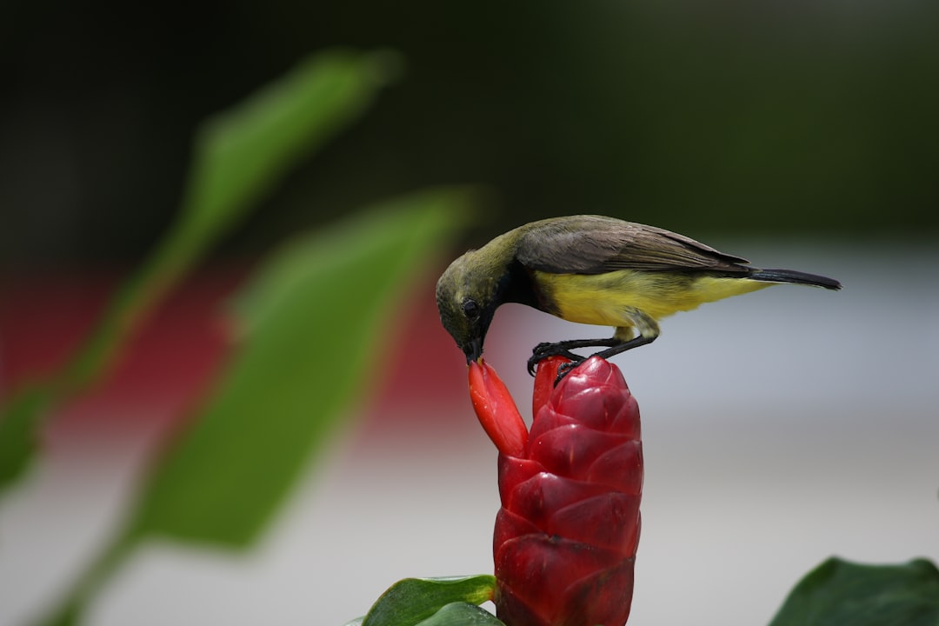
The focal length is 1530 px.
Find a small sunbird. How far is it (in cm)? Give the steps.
Pixel: (595, 280)
Edge pixels: (436, 291), (834, 280)
Size in the image = sqrt((834 - 436)^2 + (291 - 280)^2) = 398 px
Physical size ≈ 8.7 cm
Depth = focal length * physical size / size in the image = 1530 * 8.7 / 398 = 33.4 cm
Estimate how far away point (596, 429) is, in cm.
30.4
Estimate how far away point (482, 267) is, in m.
0.34
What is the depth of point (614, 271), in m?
0.33
